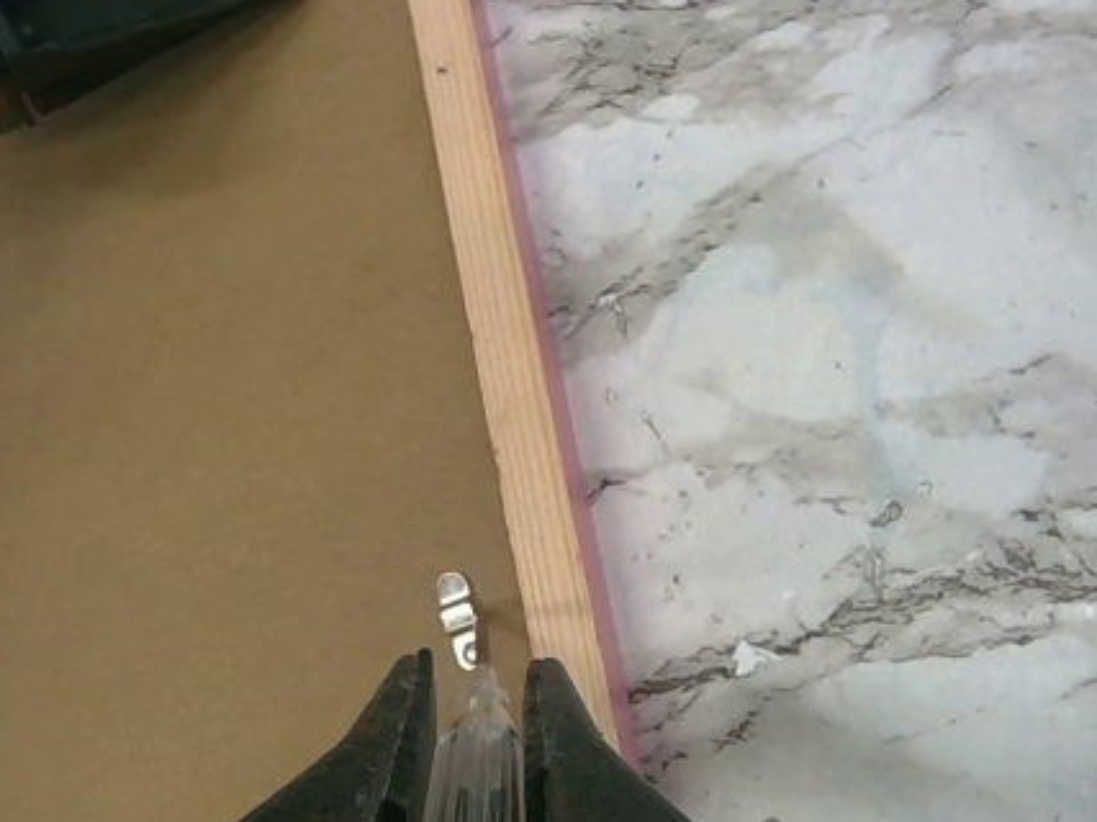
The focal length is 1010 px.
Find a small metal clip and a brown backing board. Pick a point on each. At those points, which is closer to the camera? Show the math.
Small metal clip: pixel (458, 610), depth ≈ 23.4 cm
Brown backing board: pixel (98, 466), depth ≈ 27.1 cm
Comparison: 23.4 < 27.1
Answer: small metal clip
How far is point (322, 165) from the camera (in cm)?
26.3
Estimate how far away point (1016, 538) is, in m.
0.212
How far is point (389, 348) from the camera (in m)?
0.250
